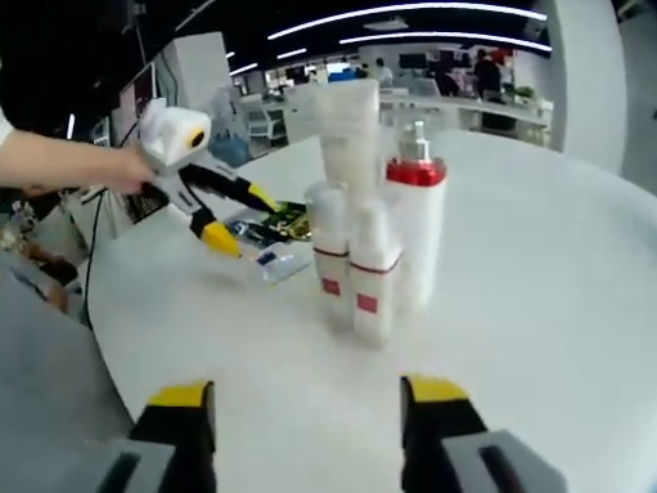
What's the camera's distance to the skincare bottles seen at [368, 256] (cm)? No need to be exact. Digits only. 16
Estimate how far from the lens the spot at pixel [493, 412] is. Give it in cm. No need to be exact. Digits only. 13
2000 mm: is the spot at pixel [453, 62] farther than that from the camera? yes
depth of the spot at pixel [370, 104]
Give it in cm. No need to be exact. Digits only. 16
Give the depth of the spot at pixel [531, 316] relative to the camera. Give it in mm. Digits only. 194
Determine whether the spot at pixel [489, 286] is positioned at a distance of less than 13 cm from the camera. no
